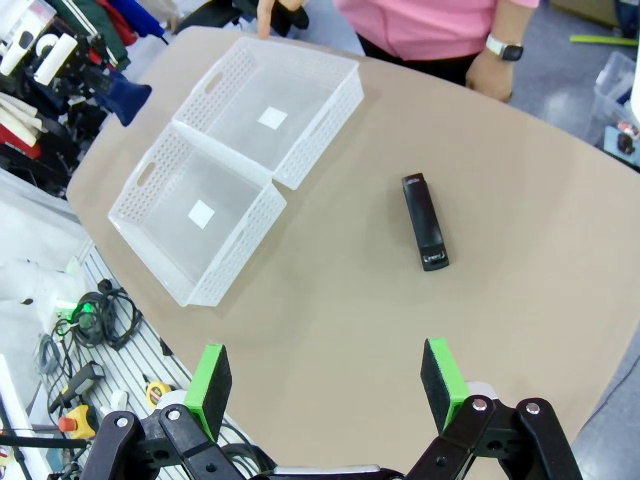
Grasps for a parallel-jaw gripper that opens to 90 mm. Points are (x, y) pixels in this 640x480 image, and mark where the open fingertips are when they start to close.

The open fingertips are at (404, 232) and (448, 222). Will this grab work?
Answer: Yes

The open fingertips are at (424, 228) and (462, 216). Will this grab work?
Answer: No

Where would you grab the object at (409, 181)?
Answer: [[406, 230], [444, 218]]

